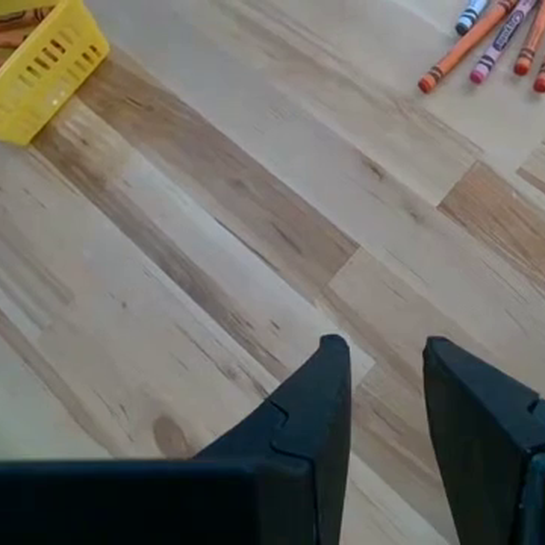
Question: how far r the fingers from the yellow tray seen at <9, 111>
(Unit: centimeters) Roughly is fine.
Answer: 31 centimeters.

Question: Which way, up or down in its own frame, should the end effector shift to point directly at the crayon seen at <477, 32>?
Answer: Up.

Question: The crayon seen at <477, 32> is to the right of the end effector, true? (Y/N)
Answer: Y.

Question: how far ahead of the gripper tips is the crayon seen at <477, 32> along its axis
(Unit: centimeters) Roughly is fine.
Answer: 23 centimeters.

